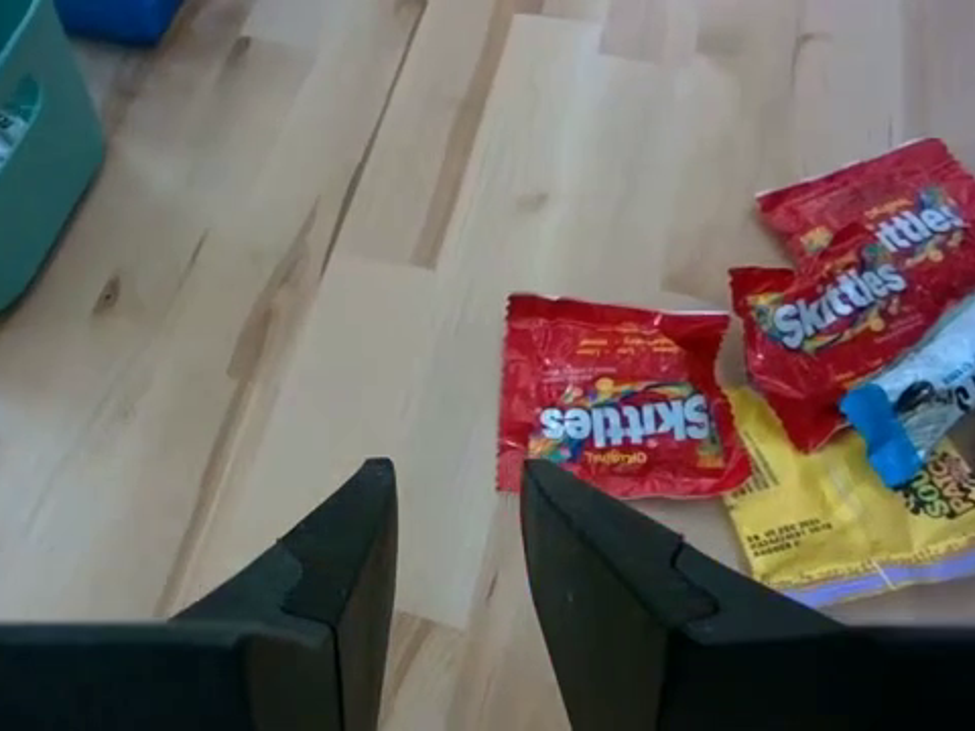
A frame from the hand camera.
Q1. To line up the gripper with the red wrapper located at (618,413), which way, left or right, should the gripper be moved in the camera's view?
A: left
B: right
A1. B

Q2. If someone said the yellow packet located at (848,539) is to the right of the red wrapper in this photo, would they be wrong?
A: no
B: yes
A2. A

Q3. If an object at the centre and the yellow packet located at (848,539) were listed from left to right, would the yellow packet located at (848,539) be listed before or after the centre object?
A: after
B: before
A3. A

